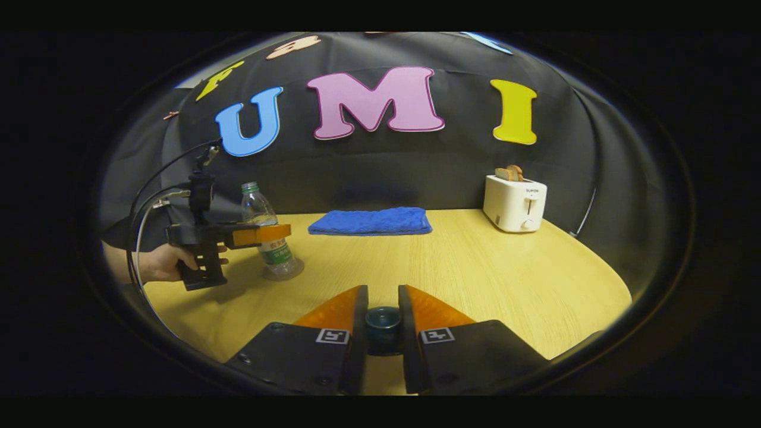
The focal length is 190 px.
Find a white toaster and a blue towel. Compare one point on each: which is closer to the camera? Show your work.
White toaster: pixel (513, 198), depth ≈ 39.0 cm
Blue towel: pixel (402, 220), depth ≈ 55.1 cm
Compare the depths: 39.0 < 55.1
Closer to the camera: white toaster
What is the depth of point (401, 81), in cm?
43.5
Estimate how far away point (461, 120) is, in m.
0.481
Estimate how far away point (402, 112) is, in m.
0.488
